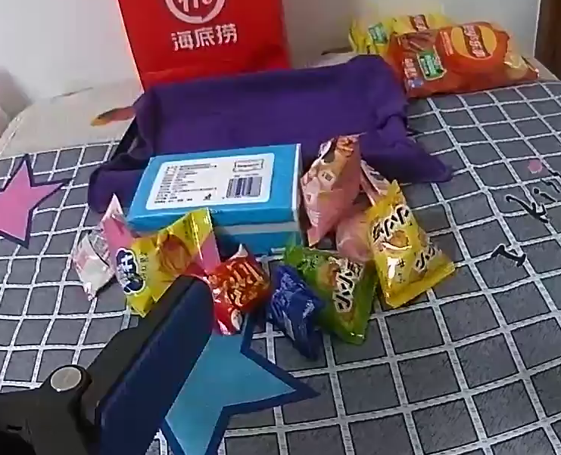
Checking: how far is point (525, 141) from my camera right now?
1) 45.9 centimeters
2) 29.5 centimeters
1
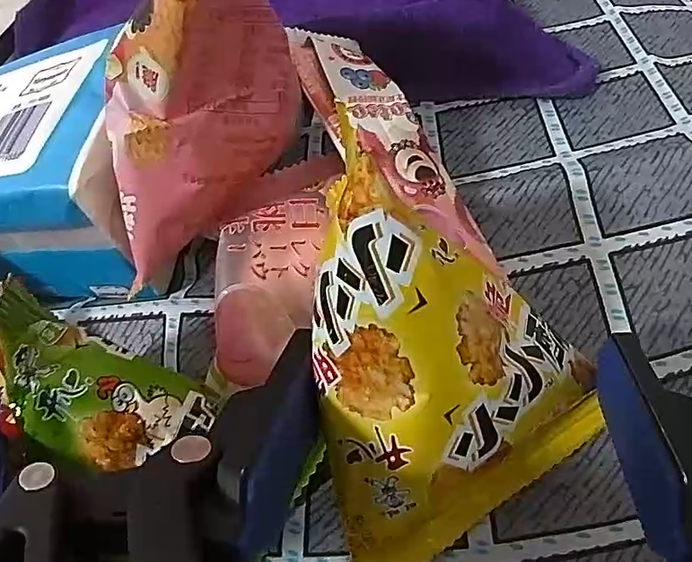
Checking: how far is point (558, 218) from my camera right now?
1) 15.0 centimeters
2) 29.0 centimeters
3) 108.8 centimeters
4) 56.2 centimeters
1
